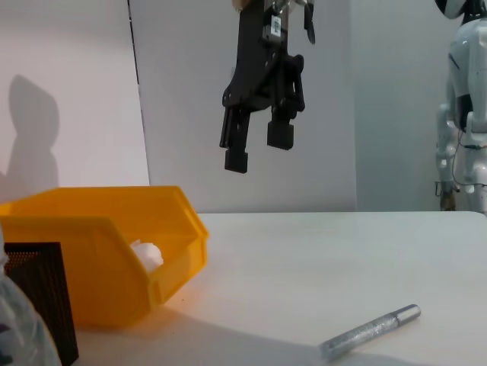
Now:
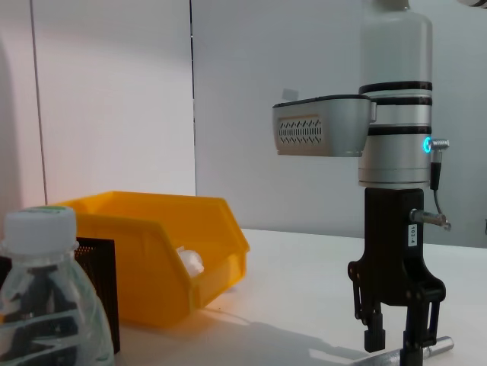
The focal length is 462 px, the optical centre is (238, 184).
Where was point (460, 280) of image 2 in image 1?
[419, 246]
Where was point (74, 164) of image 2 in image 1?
[12, 162]
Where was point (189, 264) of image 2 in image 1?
[146, 259]
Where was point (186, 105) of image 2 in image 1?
[130, 91]
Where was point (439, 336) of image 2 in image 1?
[404, 305]
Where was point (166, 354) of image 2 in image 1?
[129, 355]
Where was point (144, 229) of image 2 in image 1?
[94, 226]
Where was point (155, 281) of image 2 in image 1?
[111, 280]
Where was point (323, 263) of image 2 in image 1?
[285, 242]
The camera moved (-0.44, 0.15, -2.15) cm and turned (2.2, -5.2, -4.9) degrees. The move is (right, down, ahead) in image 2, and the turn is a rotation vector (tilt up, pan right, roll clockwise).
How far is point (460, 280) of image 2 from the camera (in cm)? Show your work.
In image 1: (419, 246)
Lens distortion: small
Corrected for the turn = (419, 246) rotated by (-2.2, 5.2, 4.9) degrees = (464, 285)
Disparity in y = 285 − 280 = 5 px, too small to triangulate
Depth ≈ 61.0 cm
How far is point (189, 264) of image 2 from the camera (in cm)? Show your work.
In image 1: (146, 259)
Lens distortion: small
Corrected for the turn = (146, 259) rotated by (-2.2, 5.2, 4.9) degrees = (182, 270)
Disparity in x = 182 − 189 = -7 px, too small to triangulate
Depth ≈ 54.3 cm
